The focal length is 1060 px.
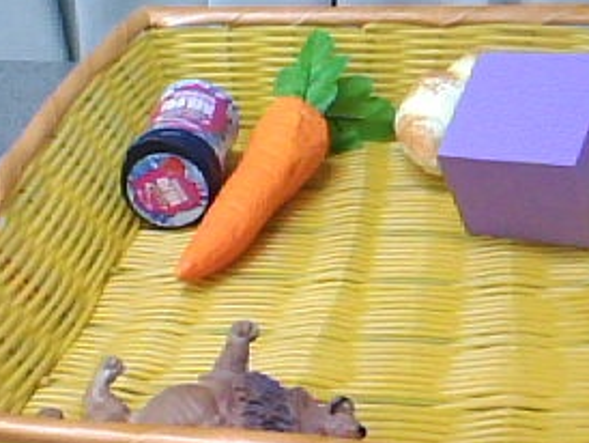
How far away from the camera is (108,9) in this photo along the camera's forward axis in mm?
760

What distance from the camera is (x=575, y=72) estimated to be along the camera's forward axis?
47.1 centimetres

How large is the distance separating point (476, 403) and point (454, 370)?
0.070ft

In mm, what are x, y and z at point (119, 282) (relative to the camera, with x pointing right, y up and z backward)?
(-80, -28, -477)

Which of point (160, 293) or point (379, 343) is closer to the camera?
point (379, 343)

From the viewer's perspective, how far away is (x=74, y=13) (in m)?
0.78

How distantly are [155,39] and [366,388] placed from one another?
279mm

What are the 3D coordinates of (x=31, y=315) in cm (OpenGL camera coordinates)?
(-10.7, -3.8, -42.2)

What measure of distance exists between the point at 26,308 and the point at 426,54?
28.1 cm

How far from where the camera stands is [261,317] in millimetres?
452

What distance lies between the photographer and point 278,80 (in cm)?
57.7

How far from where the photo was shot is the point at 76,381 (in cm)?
40.8

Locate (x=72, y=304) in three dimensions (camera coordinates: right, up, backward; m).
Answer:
(-0.096, -0.035, -0.448)

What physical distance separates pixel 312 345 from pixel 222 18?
24.5 cm

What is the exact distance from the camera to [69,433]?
28.2cm

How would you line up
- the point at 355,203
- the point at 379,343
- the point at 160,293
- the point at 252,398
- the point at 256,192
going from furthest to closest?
1. the point at 355,203
2. the point at 256,192
3. the point at 160,293
4. the point at 379,343
5. the point at 252,398

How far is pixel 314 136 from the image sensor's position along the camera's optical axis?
541 mm

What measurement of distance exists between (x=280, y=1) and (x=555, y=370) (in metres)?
0.40

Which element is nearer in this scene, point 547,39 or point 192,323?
point 192,323

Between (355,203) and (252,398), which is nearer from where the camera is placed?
(252,398)

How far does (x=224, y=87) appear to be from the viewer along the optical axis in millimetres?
608

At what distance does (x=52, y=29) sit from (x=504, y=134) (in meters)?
0.42

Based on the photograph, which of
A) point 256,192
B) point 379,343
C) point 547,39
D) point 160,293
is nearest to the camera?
point 379,343
